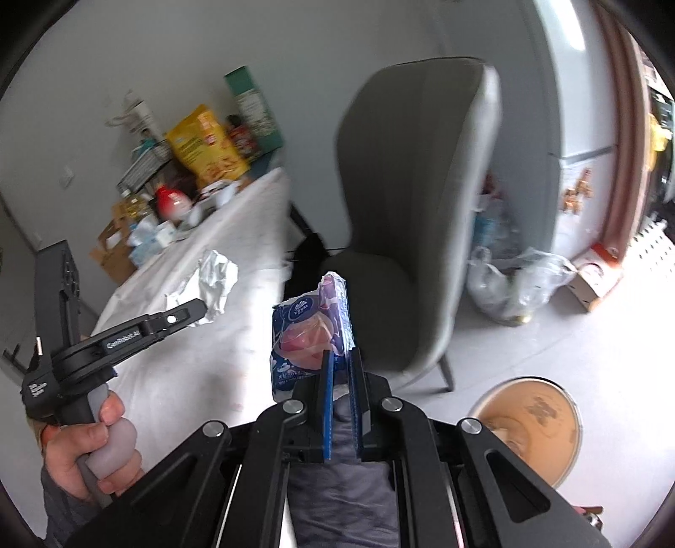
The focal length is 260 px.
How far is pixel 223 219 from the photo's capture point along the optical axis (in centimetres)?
45.5

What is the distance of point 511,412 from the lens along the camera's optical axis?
458 millimetres

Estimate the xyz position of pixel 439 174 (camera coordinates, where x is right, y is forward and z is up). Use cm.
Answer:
(10.4, 23.4, 11.8)

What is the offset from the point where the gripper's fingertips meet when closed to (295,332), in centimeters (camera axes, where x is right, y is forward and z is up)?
(-2.5, 1.5, 1.2)

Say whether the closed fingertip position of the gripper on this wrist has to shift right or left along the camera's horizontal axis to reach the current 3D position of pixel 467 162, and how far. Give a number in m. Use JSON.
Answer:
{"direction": "right", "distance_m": 0.121}

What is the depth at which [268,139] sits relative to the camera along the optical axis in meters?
0.787

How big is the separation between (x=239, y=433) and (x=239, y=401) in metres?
0.149

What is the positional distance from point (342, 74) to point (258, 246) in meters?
0.798

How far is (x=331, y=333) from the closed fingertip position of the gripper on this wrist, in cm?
1.5

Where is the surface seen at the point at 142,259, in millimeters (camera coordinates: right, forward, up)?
(-539, 564, 83)

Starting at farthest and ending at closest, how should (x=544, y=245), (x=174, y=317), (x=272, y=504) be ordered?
1. (x=544, y=245)
2. (x=174, y=317)
3. (x=272, y=504)

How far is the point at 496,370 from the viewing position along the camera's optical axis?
73.8 cm

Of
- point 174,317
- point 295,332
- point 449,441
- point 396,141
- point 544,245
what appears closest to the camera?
point 449,441

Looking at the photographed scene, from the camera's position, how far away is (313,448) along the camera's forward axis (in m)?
0.065

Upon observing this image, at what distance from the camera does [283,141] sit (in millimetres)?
803

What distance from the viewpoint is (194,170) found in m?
0.693

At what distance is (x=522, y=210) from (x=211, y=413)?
1045mm

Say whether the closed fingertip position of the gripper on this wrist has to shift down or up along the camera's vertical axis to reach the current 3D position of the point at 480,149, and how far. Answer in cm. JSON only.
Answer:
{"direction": "up", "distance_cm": 17.3}

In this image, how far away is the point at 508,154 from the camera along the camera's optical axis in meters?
0.674

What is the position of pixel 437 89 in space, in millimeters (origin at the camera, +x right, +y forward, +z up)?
(133, 249, 265)

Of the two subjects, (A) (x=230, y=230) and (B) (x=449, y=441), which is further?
(A) (x=230, y=230)

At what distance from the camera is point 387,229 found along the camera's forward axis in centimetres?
58.9

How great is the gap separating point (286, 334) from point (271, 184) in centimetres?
44.4

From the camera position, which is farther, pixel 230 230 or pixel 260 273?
pixel 230 230

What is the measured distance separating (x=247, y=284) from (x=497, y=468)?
30.2cm

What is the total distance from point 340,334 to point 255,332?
14.6cm
